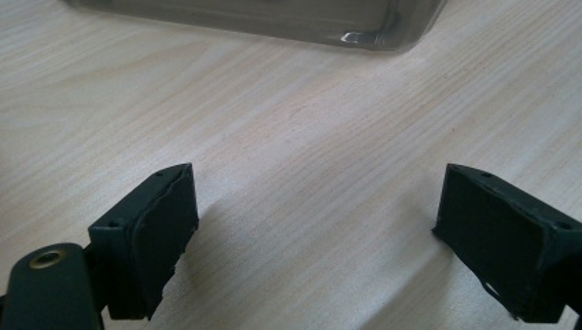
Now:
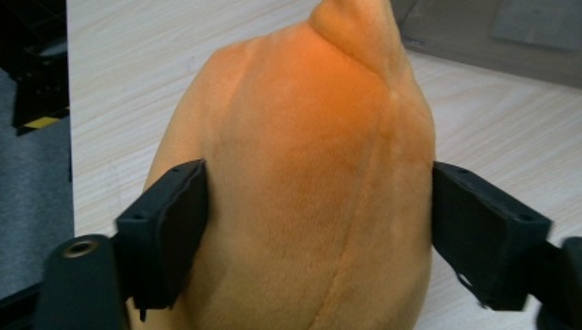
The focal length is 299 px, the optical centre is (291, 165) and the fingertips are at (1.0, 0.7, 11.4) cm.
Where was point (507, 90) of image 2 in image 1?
[204, 48]
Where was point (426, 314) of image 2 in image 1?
out of view
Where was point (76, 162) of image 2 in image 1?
out of view
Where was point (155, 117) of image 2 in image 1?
out of view
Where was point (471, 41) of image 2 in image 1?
out of view
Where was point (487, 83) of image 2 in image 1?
[183, 42]
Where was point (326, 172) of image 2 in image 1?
out of view
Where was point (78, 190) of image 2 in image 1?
out of view
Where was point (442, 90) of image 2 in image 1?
[124, 55]
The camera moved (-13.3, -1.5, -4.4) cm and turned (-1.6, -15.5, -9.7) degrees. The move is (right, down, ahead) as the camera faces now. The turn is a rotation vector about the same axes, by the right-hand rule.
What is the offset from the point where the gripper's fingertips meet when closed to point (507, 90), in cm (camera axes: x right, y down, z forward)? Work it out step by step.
Same point in image 1: (204, 48)
Lens distortion: small
Corrected for the turn = (204, 48) rotated by (1.6, 15.5, 9.7) degrees = (307, 36)
Parallax in x = 307 - 507 = -200 px
Pixels from centre = 307 - 291 = 16 px
Depth = (focal length * move right - pixels from centre * move ahead) / parallax = (299 * (-13.3) - 16 * (-4.4)) / (-200) = (-3976.7 - (-70.4)) / (-200) = -3906.3 / (-200) = 19.5 cm
Right of the camera: about 14.2 cm
Down from the camera: about -5.0 cm
Offset = (right, down, depth) - fingertips = (14.2, -5.0, 19.5) - (1.0, 0.7, 11.4) = (13.2, -5.7, 8.1) cm
Between the fingers? no
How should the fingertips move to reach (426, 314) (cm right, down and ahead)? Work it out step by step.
Same point in image 1: out of view, so can't triangulate
Depth: about 14.6 cm
Right of the camera = (x - centre x) * depth / focal length = (426 - 291) * 14.6 / 299 = 6.6 cm
Down from the camera = (y - centre y) * depth / focal length = (314 - 165) * 14.6 / 299 = 7.3 cm
Offset = (right, down, depth) - fingertips = (6.6, 7.3, 14.6) - (1.0, 0.7, 11.4) = (5.6, 6.6, 3.2) cm
Between the fingers? no
